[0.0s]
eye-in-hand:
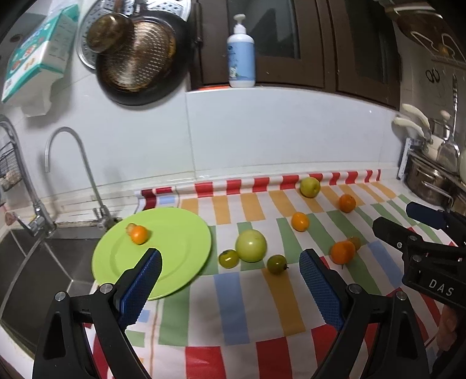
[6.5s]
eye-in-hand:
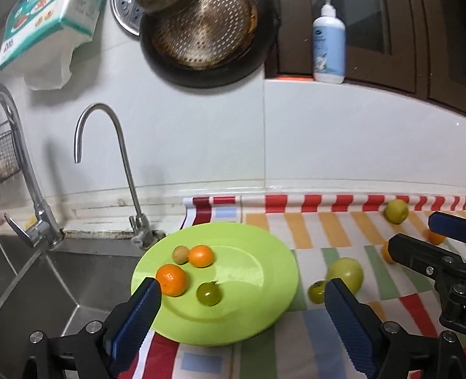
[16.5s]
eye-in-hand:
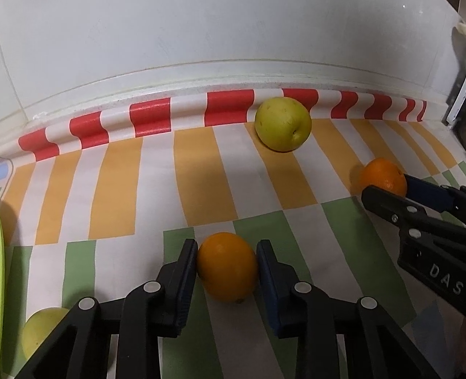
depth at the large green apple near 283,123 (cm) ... 17.0
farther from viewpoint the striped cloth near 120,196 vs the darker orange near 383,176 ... striped cloth
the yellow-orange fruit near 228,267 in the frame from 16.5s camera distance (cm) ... 10.0
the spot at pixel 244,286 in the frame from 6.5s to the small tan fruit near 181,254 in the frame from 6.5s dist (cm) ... 10.0
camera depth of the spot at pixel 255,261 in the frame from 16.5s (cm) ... 10.8
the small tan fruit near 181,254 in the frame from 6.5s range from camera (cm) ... 30.8
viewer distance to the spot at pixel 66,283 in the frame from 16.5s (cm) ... 11.1
